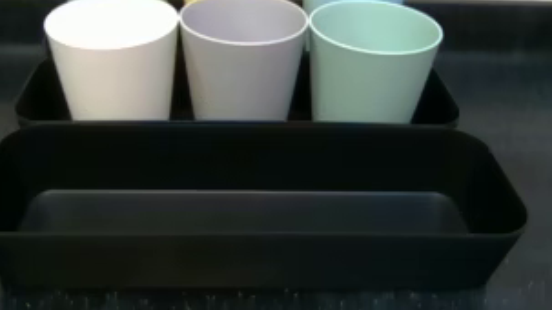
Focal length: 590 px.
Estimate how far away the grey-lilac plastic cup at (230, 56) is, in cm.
37.3
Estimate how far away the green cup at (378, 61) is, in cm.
37.2
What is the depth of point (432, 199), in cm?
36.7
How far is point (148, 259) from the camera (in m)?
0.29
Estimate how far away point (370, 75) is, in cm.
36.6
